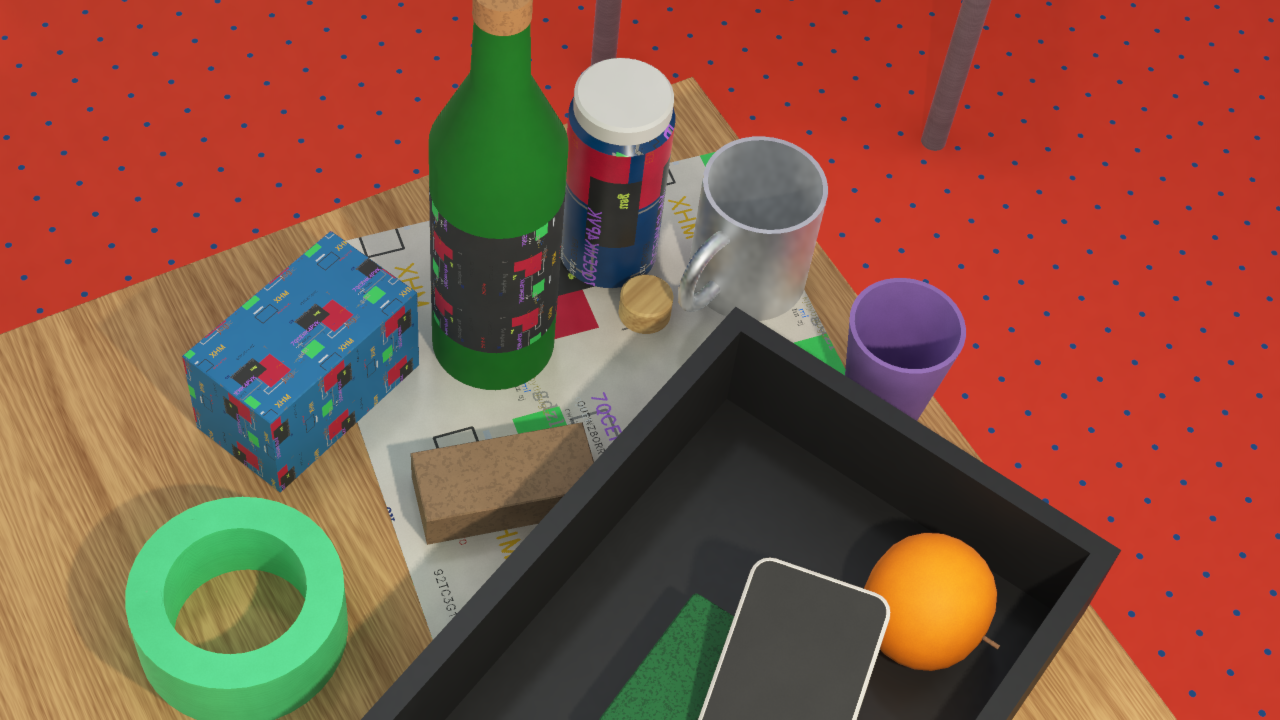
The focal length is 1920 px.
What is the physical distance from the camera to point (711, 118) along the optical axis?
131.4 cm

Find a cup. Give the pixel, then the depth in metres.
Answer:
[903,340], 1.173 metres

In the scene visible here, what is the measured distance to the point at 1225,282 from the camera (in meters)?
2.066

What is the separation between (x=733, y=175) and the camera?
1209mm

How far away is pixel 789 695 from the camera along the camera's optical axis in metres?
1.000

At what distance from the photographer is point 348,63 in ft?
7.040

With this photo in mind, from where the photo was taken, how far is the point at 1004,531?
3.581 ft

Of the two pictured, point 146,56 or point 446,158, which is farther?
point 146,56

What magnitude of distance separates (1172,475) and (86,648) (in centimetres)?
120.3

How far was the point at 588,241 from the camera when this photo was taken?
1.183m

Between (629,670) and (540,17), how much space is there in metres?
1.276

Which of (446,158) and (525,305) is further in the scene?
(525,305)

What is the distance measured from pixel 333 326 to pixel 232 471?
0.110 meters

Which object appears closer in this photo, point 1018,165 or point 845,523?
point 845,523

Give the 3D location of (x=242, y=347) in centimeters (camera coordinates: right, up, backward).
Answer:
(-22.5, 0.7, -108.5)

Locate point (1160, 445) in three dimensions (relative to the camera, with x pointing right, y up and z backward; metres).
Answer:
(0.526, -0.086, -1.940)

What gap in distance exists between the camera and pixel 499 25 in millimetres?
947

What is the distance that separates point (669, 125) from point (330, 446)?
0.907 feet
